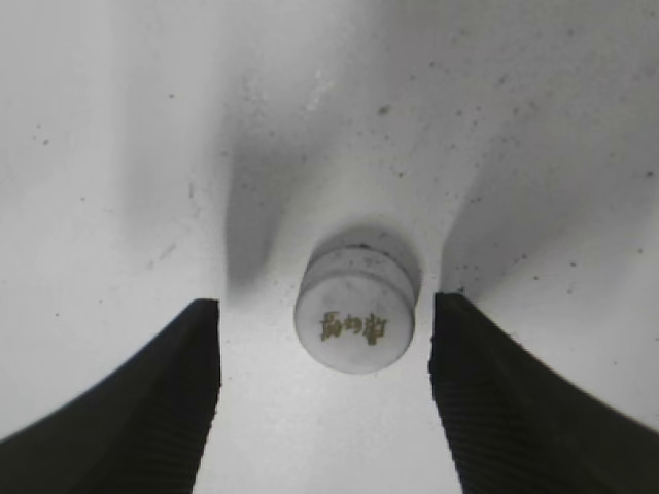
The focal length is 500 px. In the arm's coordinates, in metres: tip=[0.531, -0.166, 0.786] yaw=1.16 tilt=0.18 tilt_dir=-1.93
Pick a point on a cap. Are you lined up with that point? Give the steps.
Cap: pixel (355, 311)
Spot straight below the gripper: (327, 334)
Offset right in the image ≈ 0.007 m
Offset up in the image ≈ 0.009 m
Image right, in the arm's axes = (cos(yaw), sin(yaw)) = (cos(1.16), sin(1.16)) = (0.399, 0.917)
Image up, in the arm's axes = (-sin(yaw), cos(yaw)) = (-0.917, 0.399)
Move = offset right × image right + offset up × image up = 0.007 × (0.399, 0.917) + 0.009 × (-0.917, 0.399) = (-0.005, 0.010) m
Goal = tip + move = (0.531, -0.166) + (-0.005, 0.010) = (0.526, -0.156) m
Length of the move = √((-0.005)² + 0.010²) = 0.011 m
Lined up (within 0.02 m)? 0.011 < 0.02, so yes
